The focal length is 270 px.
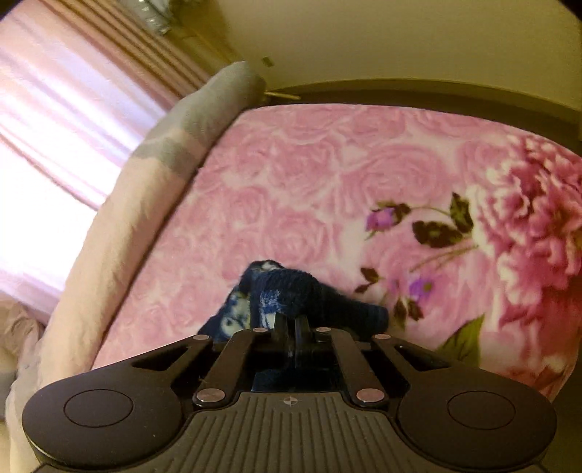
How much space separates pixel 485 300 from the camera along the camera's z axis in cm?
17.7

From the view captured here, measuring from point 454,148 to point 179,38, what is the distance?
1973mm

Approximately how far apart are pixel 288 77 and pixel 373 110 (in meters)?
1.679

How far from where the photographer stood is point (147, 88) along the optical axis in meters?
1.395

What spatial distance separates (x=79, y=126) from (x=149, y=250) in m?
1.373

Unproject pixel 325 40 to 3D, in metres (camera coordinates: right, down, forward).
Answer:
(0.222, -1.155, 1.159)

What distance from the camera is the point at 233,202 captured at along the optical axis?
0.495 meters

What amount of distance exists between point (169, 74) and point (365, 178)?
1784mm

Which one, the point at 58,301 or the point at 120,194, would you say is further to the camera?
the point at 58,301

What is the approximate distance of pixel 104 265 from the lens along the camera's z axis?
62.0cm

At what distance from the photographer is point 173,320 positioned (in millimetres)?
450

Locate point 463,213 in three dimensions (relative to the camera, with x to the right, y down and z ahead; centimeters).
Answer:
(17.4, -3.5, 22.1)

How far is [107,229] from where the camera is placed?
709mm

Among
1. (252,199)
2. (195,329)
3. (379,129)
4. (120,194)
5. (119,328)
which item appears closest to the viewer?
(379,129)

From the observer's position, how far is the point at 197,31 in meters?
1.382

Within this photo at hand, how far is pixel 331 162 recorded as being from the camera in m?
0.374

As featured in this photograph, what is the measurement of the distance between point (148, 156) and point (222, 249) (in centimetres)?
47.7

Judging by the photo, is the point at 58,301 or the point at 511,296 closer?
the point at 511,296

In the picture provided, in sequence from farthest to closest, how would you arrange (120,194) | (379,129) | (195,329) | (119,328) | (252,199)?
(120,194) > (119,328) > (252,199) > (195,329) > (379,129)

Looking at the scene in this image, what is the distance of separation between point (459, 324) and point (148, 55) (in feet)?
6.613

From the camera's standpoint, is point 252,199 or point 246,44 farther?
point 246,44

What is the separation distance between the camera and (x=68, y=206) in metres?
1.376

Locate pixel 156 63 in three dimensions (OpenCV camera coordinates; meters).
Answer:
(-0.863, -1.236, 1.329)
